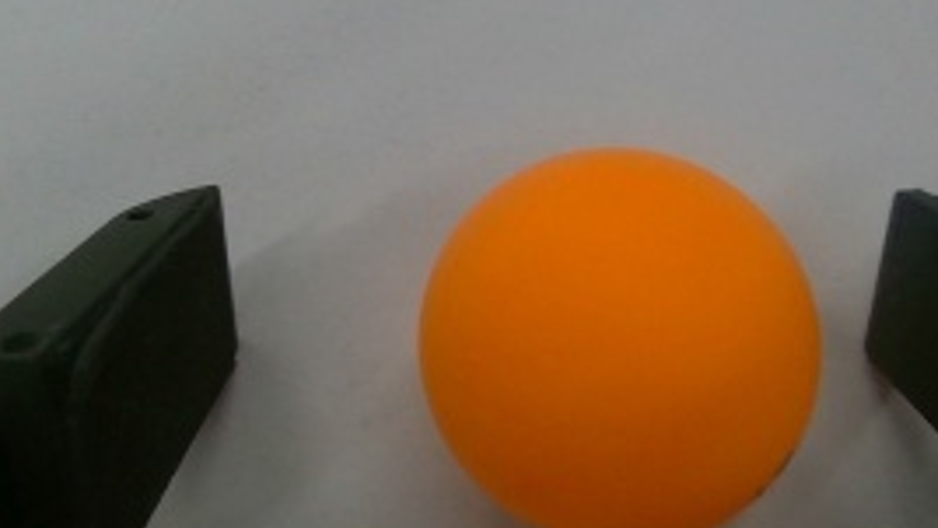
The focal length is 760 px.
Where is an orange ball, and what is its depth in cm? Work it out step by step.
Position in the image: (621, 351)
Edge pixels: (476, 205), (761, 489)
Size in the image = √((761 − 476)² + (489 − 205)²) = 402 px
Physical size ≈ 3.8 cm
Depth = focal length × physical size / size in the image = 760 × 3.8 / 402 = 7.2 cm
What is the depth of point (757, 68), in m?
0.12
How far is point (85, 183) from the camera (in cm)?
11.2
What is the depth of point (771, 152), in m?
0.11
